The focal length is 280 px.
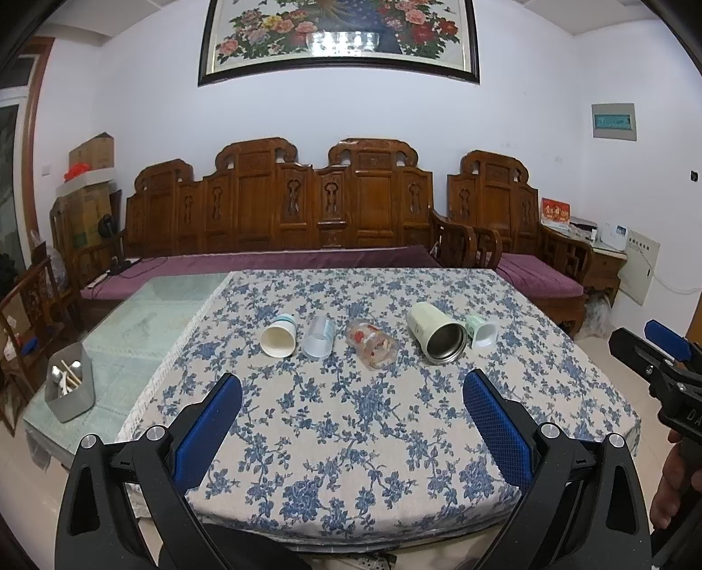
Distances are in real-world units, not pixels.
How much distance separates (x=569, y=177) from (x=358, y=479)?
2.34 m

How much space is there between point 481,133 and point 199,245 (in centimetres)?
194.7

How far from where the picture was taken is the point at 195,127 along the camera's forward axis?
4.539ft

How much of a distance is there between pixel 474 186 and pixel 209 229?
168.1 centimetres

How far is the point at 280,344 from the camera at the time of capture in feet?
1.72

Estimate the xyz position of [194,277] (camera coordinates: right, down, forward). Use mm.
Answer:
(-583, -32, 909)

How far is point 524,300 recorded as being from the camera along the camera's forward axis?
75.7 cm

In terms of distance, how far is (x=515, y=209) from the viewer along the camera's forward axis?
5.112ft

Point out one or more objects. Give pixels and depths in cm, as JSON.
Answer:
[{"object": "desk", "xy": [371, 422], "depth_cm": 38.6}]

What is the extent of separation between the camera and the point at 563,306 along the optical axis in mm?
1116

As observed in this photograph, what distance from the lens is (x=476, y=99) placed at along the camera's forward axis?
53.86 inches

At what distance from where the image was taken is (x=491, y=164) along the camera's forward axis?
149.6cm

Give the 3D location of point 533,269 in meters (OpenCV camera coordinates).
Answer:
(1.008, -0.098, 1.287)

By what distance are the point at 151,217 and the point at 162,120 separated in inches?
27.73

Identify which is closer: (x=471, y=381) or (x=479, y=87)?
(x=471, y=381)

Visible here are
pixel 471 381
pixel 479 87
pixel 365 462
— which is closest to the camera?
pixel 471 381

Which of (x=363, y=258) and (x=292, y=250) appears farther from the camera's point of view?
(x=292, y=250)

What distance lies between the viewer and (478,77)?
128.2cm
